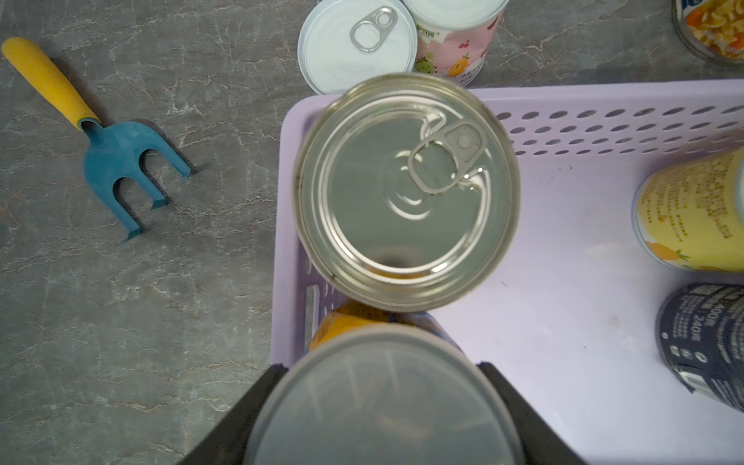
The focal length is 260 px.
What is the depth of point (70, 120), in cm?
22.5
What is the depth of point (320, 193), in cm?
9.7
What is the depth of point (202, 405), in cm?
20.6
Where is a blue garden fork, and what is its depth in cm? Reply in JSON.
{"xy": [120, 142], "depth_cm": 22.4}
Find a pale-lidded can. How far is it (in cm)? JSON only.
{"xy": [407, 192], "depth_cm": 9.6}
